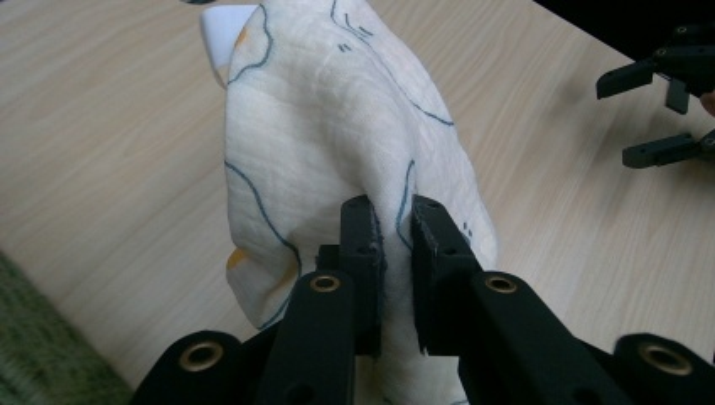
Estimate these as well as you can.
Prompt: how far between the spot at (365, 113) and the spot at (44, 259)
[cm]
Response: 23.3 centimetres

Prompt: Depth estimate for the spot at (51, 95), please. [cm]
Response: 26.4 centimetres

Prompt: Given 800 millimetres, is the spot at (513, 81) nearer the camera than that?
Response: yep

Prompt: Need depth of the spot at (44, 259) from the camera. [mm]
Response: 218 millimetres

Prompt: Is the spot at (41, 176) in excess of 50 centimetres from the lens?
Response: nope

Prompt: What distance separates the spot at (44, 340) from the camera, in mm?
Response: 197 millimetres

